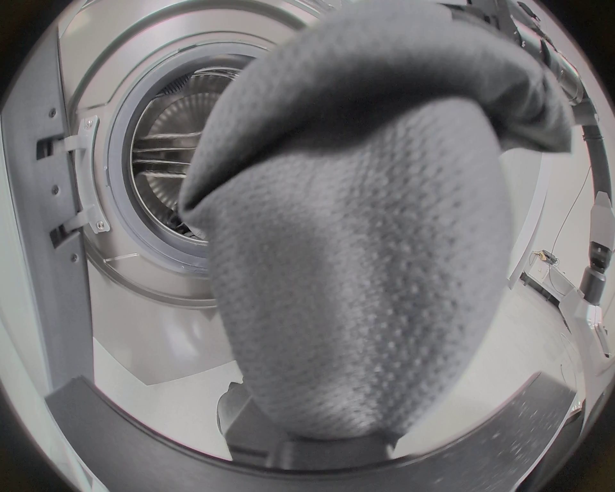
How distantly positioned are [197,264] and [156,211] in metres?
0.33

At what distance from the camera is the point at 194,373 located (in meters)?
0.30

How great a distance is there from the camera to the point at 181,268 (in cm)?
20.4

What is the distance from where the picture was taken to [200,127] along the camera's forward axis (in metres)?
0.33

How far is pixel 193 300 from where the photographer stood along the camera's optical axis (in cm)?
23.4

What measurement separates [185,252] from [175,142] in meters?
0.33

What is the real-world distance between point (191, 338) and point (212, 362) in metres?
0.13

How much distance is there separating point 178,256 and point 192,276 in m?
0.04

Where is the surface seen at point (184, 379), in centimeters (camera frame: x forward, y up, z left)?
(28.4, -33.8, 31.2)

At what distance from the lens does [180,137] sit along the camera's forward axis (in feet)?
1.02

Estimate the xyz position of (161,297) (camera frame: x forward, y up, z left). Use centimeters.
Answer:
(19.6, -7.9, 22.1)

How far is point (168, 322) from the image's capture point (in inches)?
8.35

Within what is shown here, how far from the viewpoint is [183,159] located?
1.122 ft

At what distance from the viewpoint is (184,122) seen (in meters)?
0.30

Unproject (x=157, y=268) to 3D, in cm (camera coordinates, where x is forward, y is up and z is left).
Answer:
(18.4, -3.3, 21.2)

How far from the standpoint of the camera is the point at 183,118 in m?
0.30
